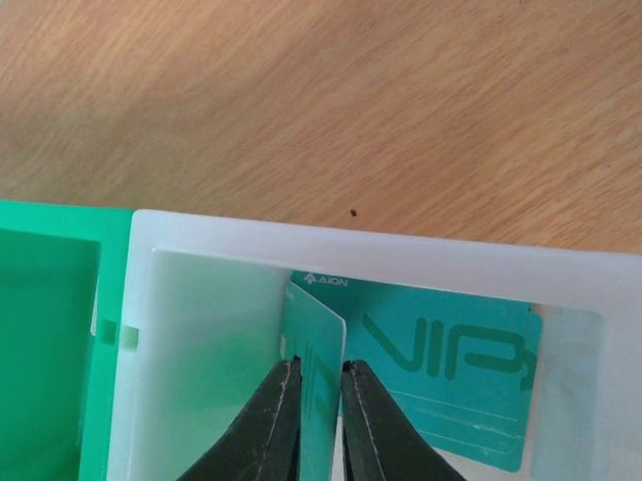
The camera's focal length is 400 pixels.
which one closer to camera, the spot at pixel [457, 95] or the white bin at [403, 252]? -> the white bin at [403, 252]
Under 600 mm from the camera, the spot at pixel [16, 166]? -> yes
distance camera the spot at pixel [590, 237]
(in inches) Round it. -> 5 in
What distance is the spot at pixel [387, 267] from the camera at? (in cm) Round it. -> 8 cm
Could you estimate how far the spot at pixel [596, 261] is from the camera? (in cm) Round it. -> 7 cm
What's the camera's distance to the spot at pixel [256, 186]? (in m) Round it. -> 0.19 m
